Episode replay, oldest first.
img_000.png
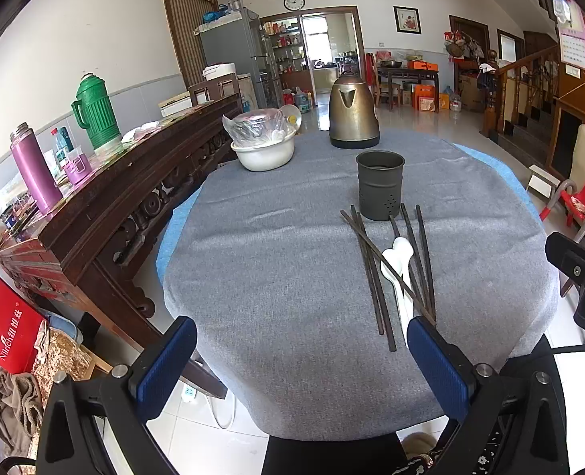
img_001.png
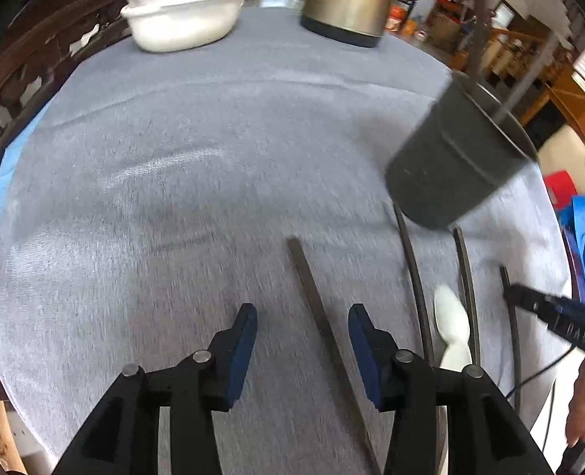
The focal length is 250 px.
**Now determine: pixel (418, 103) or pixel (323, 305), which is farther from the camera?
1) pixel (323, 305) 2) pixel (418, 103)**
2) pixel (418, 103)

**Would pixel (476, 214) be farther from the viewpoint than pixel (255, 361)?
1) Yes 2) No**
1) Yes

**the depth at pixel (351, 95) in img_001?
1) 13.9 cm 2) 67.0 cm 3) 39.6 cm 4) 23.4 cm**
4) 23.4 cm

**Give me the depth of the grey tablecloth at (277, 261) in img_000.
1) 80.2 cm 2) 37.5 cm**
2) 37.5 cm

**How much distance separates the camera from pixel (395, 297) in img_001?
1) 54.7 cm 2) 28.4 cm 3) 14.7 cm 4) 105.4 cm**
3) 14.7 cm

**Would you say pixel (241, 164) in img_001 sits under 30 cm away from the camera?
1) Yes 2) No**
1) Yes

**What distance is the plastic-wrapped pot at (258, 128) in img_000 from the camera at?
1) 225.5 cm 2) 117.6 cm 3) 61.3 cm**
3) 61.3 cm

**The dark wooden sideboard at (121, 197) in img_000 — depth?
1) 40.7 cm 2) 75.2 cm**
1) 40.7 cm

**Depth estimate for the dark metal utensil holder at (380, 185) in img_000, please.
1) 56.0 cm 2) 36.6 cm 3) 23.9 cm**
2) 36.6 cm

